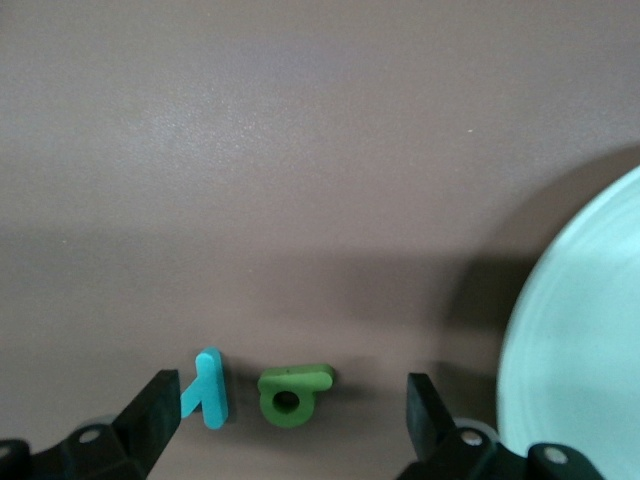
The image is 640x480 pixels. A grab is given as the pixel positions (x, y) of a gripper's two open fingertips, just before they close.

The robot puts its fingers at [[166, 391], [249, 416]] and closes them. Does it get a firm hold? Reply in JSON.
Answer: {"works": true}

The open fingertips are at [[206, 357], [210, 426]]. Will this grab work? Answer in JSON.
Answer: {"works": false, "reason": "finger_hits_object"}

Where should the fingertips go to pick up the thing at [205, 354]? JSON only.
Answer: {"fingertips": [[173, 390], [243, 394]]}

